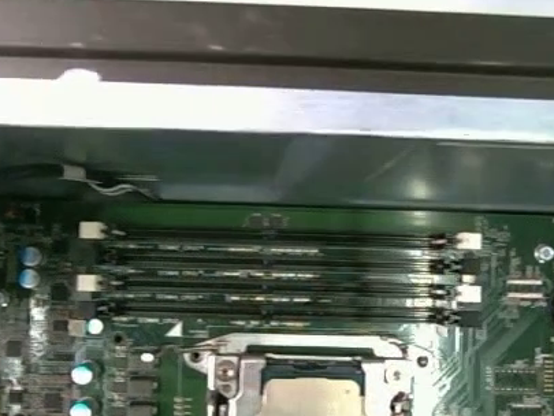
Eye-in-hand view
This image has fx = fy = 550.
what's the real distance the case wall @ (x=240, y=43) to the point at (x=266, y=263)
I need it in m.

around 0.152m

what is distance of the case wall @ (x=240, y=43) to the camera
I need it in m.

around 0.078m

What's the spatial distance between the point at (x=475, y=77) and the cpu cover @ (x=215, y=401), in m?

around 0.170m

